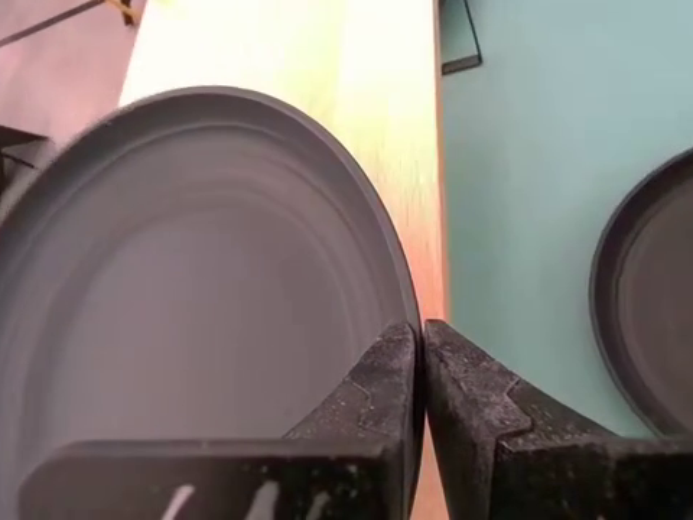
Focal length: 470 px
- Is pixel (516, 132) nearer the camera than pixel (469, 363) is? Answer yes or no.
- no
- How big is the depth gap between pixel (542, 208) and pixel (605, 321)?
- 5.0 centimeters
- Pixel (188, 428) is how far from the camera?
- 14.5 centimeters
